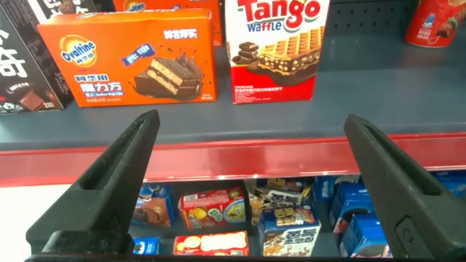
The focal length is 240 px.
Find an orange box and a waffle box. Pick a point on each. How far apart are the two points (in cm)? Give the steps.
Orange box: at (133, 57), depth ≈ 25.7 cm
Waffle box: at (275, 28), depth ≈ 23.4 cm
Offset in the image plane ≈ 15.1 cm
Depth offset = 25.7 - 23.4 = 2.3 cm
Distance = √(offset in the image plane² + depth offset²) = √(15.1² + 2.3²) = 15.3 cm
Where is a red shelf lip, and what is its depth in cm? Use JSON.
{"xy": [238, 159], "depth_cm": 24.8}
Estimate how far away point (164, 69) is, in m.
0.26
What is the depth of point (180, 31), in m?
0.24
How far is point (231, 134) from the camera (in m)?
0.25
